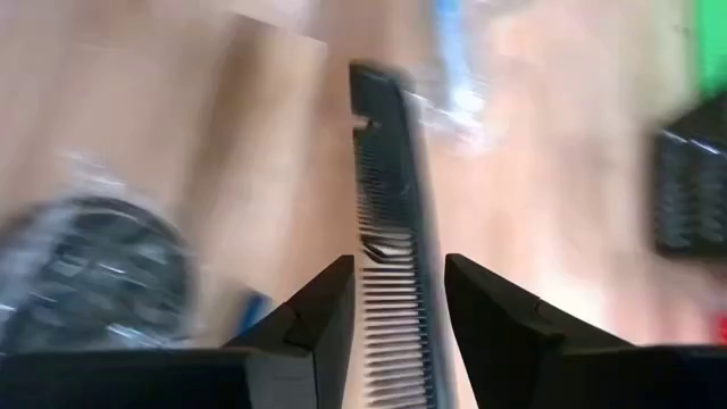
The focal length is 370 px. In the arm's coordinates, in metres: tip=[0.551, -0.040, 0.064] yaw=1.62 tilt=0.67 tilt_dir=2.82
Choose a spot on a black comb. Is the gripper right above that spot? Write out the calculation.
Black comb: pixel (387, 227)
Going straight down, the gripper lands at: (358, 277)
Error right in the picture ≈ 0.013 m
Error up in the picture ≈ 0.023 m
Picture right, in the arm's axes = (cos(yaw), sin(yaw)) = (cos(1.62), sin(1.62)) = (-0.049, 0.999)
Picture up, in the arm's axes = (-sin(yaw), cos(yaw)) = (-0.999, -0.049)
Move = error right × picture right + error up × picture up = 0.013 × (-0.049, 0.999) + 0.023 × (-0.999, -0.049) = (-0.024, 0.012) m
Goal = tip + move = (0.551, -0.040) + (-0.024, 0.012) = (0.527, -0.028) m
Length of the move = √((-0.024)² + 0.012²) = 0.027 m
Lined up (within 0.02 m)? 0.027 ≥ 0.02, so no
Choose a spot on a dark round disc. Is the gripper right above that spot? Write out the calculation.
Dark round disc: pixel (108, 278)
Going straight down, the gripper lands at: (358, 277)
Error right in the picture ≈ -0.094 m
Error up in the picture ≈ -0.003 m
Picture right, in the arm's axes = (cos(yaw), sin(yaw)) = (cos(1.62), sin(1.62)) = (-0.049, 0.999)
Picture up, in the arm's axes = (-sin(yaw), cos(yaw)) = (-0.999, -0.049)
Move = error right × picture right + error up × picture up = -0.094 × (-0.049, 0.999) + (-0.003) × (-0.999, -0.049) = (0.008, -0.094) m
Goal = tip + move = (0.551, -0.040) + (0.008, -0.094) = (0.559, -0.134) m
Length of the move = √(0.008² + (-0.094)²) = 0.094 m
Lined up (within 0.02 m)? 0.094 ≥ 0.02, so no
